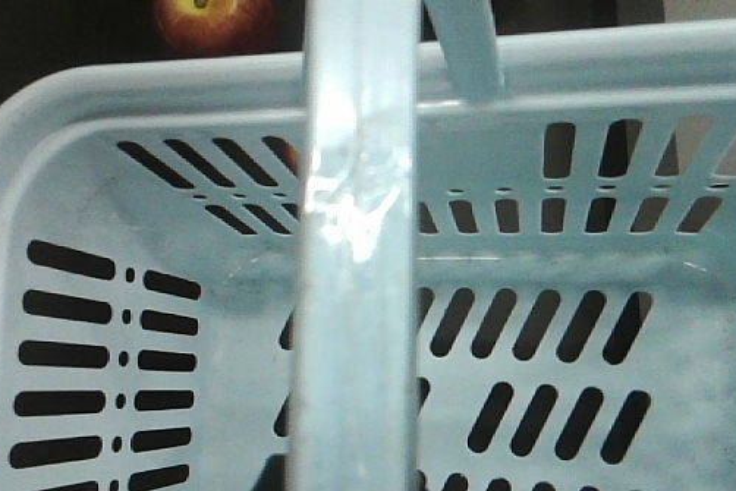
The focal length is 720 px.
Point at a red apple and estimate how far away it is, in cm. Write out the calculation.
Location: (198, 28)
Endpoints: (159, 28), (276, 28)
Apparent size = 276 - 159 = 117 px
True size: about 7.5 cm
Depth = focal length * true size / apparent size = 720 * 7.5 / 117 = 46.2 cm
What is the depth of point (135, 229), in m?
0.283
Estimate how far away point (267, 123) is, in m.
0.214
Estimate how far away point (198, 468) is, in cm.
34.6
